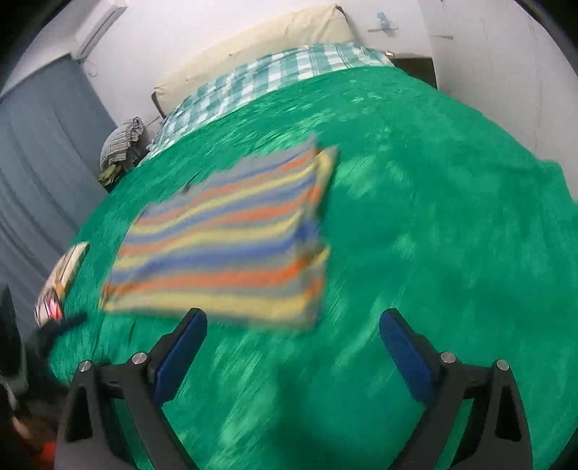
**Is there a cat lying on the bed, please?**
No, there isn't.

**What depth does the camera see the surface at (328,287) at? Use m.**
0.16 meters

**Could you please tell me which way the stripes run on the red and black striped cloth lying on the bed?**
The striped cloth is actually blue, orange and yellow rather than red and black, and its stripes run roughly from side to side.

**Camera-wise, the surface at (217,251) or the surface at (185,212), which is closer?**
the surface at (217,251)

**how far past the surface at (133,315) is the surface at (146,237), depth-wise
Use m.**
0.12 meters

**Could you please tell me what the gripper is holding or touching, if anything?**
Nothing; it appears empty.

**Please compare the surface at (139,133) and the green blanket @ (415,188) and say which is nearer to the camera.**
the green blanket @ (415,188)

